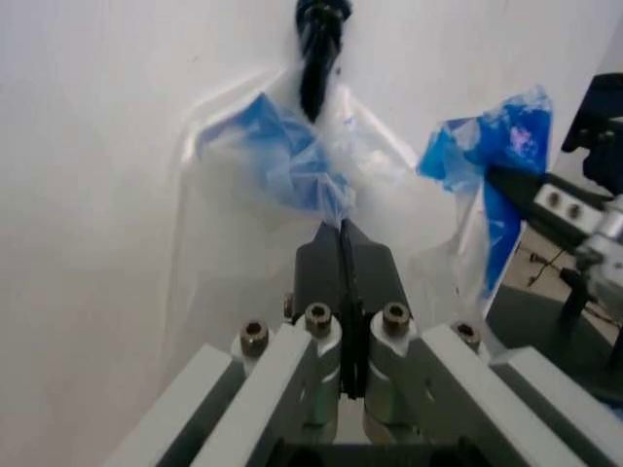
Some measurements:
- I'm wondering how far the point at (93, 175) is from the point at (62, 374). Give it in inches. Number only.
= 8.2
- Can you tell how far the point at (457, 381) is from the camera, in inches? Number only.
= 2.5
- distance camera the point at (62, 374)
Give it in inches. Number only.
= 15.5
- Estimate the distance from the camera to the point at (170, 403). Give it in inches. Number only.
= 2.6
